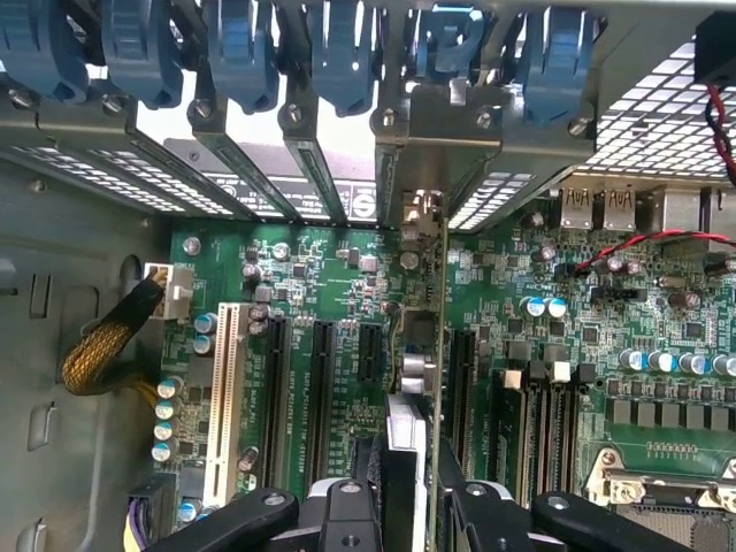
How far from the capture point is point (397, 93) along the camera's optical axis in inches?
3.85

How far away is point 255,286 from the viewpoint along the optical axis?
208 millimetres

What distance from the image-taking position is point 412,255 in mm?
205

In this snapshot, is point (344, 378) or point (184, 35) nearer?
point (184, 35)

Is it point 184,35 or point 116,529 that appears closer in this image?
point 184,35

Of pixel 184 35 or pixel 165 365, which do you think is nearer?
pixel 184 35

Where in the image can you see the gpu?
(441, 288)

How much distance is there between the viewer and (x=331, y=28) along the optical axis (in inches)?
3.25

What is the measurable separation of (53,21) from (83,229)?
90mm

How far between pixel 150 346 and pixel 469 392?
14.4 centimetres

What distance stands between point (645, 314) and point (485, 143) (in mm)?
151

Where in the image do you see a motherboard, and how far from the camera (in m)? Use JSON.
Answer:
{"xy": [335, 276], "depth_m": 0.207}

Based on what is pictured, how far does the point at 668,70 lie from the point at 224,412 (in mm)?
190

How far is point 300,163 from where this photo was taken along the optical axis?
11.8 cm

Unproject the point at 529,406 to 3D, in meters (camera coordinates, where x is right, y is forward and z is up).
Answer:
(0.071, 0.197, -0.055)

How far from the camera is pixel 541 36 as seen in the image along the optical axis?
83 mm

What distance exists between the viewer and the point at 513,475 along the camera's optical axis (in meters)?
0.195

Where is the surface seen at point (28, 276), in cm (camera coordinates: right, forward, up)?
(-10.4, 13.7, 0.1)

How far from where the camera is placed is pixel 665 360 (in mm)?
193
